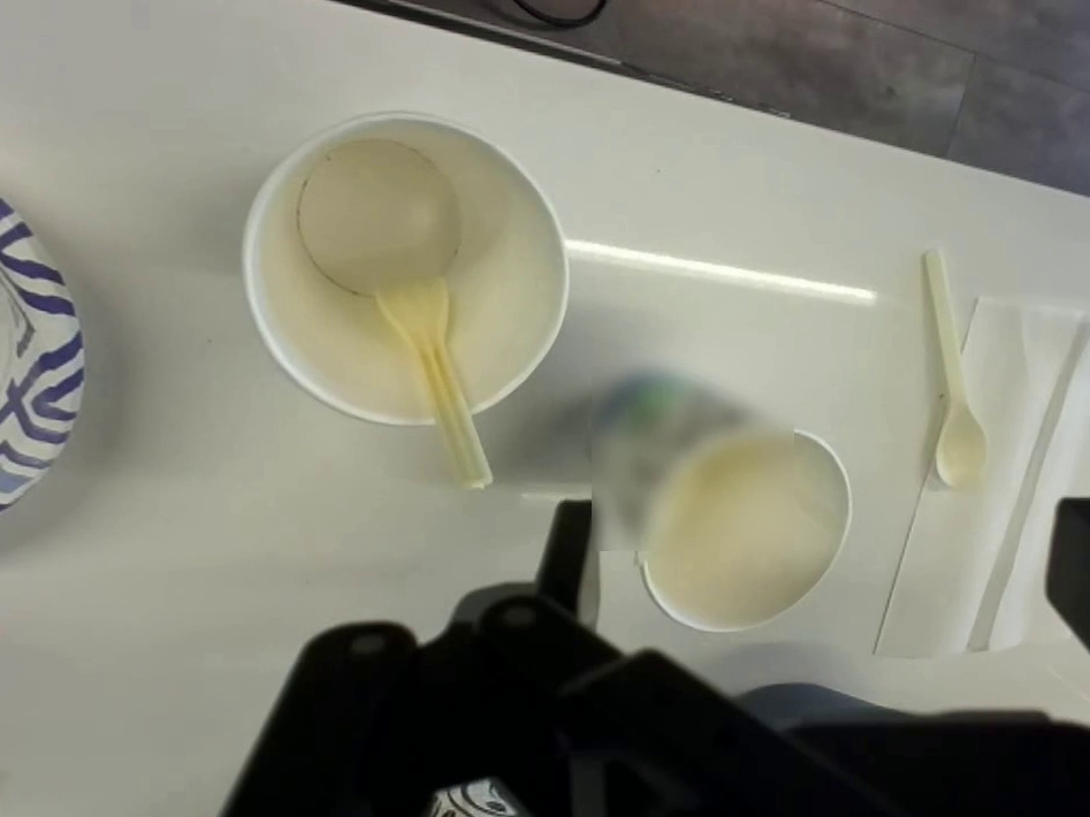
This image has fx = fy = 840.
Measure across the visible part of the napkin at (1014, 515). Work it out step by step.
Physical size ≈ 23.6 cm
Opposite edges: (975, 649), (1075, 309)
Size in the image = √((1075 - 975)² + (649 - 309)²) = 354 px
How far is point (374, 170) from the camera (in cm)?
31.8
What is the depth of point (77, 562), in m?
0.338
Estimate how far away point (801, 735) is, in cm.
9.2
